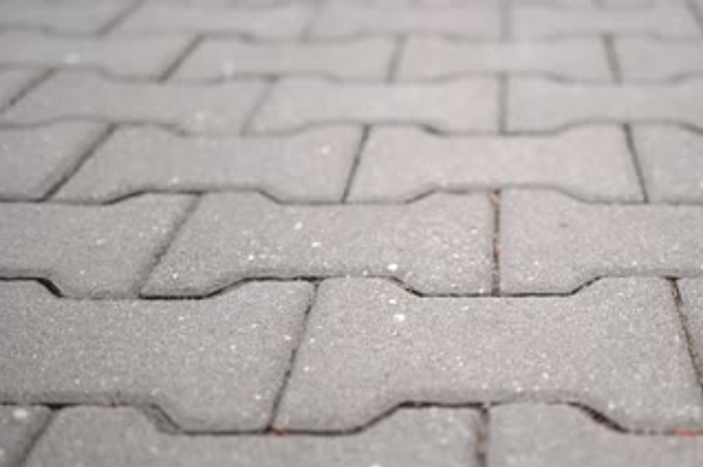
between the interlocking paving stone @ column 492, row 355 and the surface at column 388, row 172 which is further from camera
Between the interlocking paving stone @ column 492, row 355 and the surface at column 388, row 172, the more distant from the lens is the surface at column 388, row 172.
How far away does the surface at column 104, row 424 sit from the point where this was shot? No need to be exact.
From the lens, the surface at column 104, row 424 is about 530 mm away.
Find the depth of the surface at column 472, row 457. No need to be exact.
Seen from the camera, the surface at column 472, row 457 lies at a depth of 514 mm.
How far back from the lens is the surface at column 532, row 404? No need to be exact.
The surface at column 532, row 404 appears at a camera distance of 538 mm.
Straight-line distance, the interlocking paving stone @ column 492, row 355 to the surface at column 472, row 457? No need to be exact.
The straight-line distance between the interlocking paving stone @ column 492, row 355 and the surface at column 472, row 457 is 68 mm.
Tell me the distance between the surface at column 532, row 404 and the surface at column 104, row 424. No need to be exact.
The Euclidean distance from the surface at column 532, row 404 to the surface at column 104, row 424 measures 205 mm.
